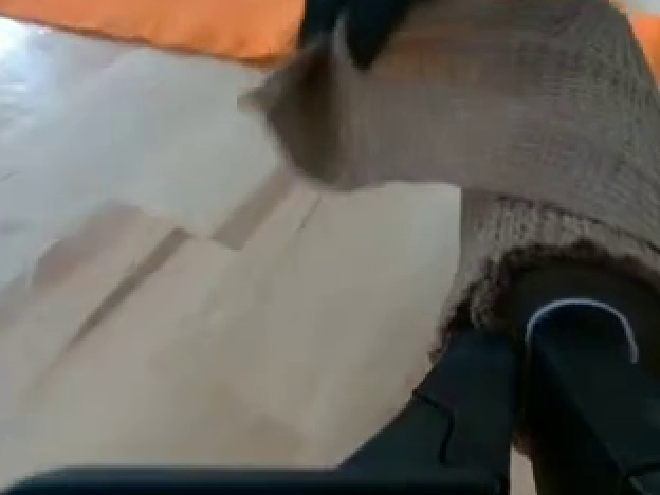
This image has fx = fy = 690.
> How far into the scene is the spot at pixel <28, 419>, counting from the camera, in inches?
6.6
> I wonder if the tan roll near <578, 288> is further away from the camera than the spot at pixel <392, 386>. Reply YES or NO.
NO.
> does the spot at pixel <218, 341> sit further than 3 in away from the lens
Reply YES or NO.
YES.
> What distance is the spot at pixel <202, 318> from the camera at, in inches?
7.5
